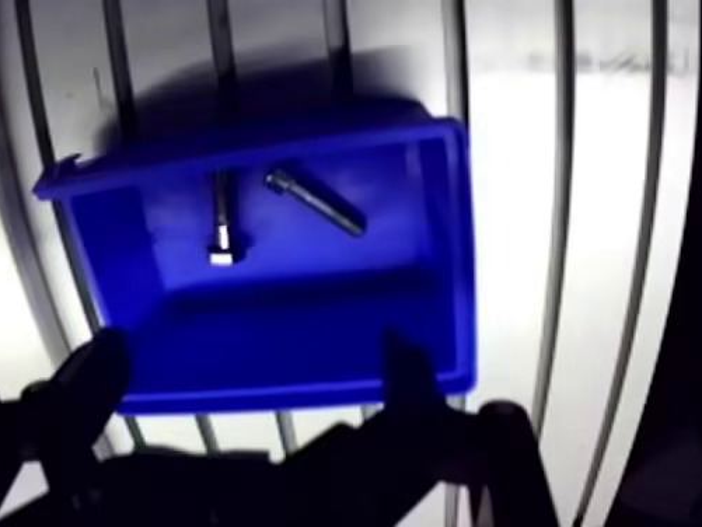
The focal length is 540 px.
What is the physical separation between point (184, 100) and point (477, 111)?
0.425ft

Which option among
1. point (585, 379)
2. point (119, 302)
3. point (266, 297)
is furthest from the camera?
point (585, 379)

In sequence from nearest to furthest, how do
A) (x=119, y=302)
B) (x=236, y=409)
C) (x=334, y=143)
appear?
1. (x=334, y=143)
2. (x=236, y=409)
3. (x=119, y=302)

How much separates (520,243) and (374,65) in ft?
0.355

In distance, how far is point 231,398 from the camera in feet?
0.675

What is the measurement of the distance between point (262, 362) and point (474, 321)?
0.295 feet

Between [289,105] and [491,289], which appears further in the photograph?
[491,289]

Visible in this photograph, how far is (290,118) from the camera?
0.692 feet

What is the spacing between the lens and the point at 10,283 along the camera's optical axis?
255 millimetres

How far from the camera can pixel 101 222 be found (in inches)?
8.74

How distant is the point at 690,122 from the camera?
0.220 meters

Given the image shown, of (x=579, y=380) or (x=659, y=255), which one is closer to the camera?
(x=659, y=255)

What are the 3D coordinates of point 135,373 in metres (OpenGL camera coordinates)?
(-0.097, -0.049, -0.223)

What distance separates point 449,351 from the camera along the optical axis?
20.9cm

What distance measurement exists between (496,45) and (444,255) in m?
0.095

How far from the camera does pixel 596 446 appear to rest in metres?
0.316

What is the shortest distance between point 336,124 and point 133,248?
0.124m

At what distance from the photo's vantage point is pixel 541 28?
0.680 feet

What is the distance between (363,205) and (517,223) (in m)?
0.074

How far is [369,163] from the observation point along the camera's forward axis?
0.234 metres

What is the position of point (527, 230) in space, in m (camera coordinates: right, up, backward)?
(0.084, 0.016, -0.247)

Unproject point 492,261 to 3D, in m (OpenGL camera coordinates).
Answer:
(0.068, 0.001, -0.254)
